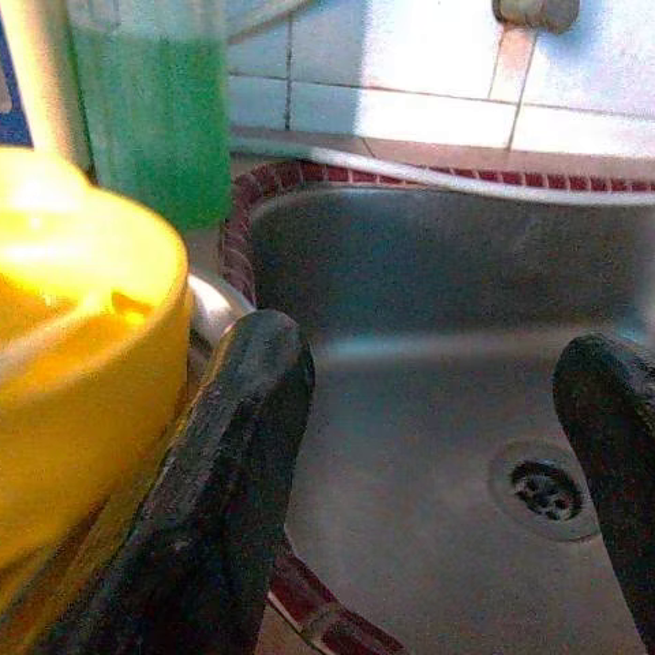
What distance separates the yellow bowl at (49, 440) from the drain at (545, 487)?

336 mm

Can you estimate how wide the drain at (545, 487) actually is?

48 mm

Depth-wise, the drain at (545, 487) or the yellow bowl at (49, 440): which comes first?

The yellow bowl

